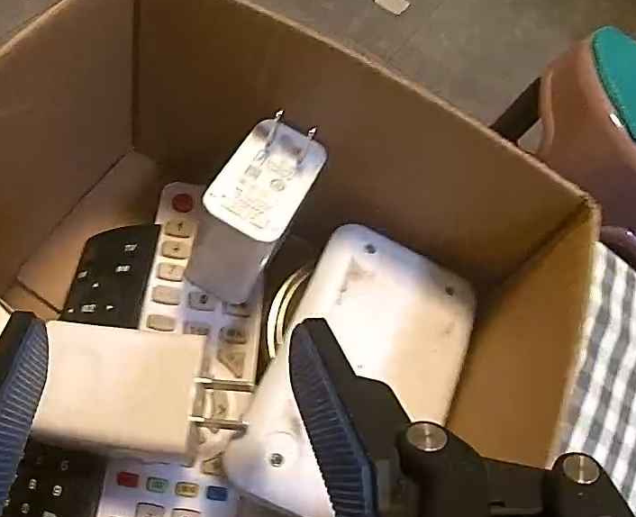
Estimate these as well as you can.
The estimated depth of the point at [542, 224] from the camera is 18.3 cm.
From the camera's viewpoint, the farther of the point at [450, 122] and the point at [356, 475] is the point at [450, 122].
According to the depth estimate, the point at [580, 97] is 51.3 cm from the camera.
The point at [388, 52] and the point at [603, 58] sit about 67.7 cm from each other.
